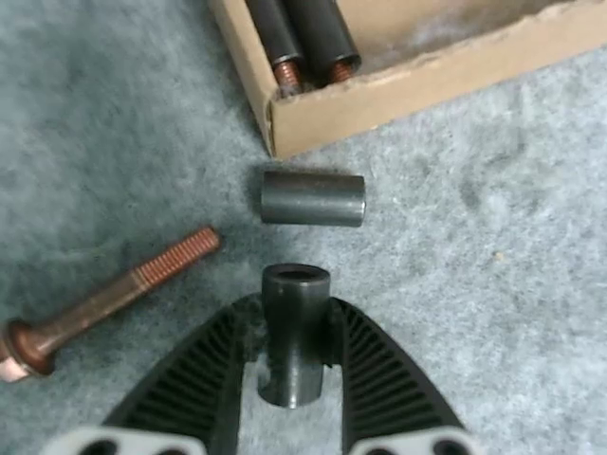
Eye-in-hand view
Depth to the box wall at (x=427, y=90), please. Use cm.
Roughly 14.1cm from the viewpoint.
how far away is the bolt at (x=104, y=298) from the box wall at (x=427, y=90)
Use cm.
12.4cm
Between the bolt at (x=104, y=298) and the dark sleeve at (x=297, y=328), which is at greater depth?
The bolt is the farther one.
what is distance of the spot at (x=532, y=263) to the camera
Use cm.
The camera is 15.6cm from the spot at (x=532, y=263).
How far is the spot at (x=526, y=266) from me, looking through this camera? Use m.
Approximately 0.156m.
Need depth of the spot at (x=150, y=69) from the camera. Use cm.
Depth: 15.9cm.
